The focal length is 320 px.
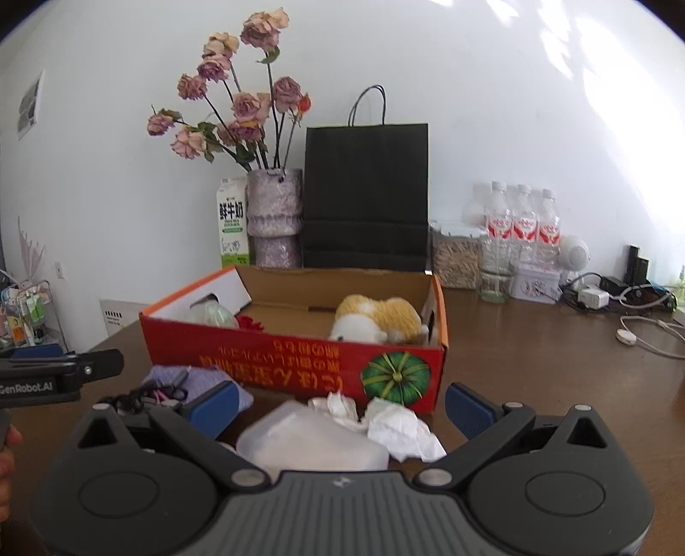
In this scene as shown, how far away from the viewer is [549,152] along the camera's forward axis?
549mm

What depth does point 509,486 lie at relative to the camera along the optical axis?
0.161ft

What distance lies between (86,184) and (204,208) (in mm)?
678

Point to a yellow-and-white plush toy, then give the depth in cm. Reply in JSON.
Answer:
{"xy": [377, 321], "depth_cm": 35.9}

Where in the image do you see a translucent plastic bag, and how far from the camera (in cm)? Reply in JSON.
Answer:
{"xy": [308, 440], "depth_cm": 19.3}

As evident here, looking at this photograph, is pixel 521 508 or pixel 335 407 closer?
pixel 521 508

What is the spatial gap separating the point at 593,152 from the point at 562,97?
0.150 m

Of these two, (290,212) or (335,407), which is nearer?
(335,407)

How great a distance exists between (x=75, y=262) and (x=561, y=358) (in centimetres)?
166.5

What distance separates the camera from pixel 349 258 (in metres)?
0.642

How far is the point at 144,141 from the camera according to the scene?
0.771m

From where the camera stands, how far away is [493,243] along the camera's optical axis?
561 mm

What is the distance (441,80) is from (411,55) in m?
0.094

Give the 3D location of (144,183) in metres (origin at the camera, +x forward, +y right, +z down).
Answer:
(0.824, -0.640, -0.404)

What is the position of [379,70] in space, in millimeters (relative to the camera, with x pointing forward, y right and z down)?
(577, 83, -548)

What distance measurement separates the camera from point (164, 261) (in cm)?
90.3

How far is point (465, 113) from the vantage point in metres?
0.572

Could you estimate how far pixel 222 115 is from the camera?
2.278ft
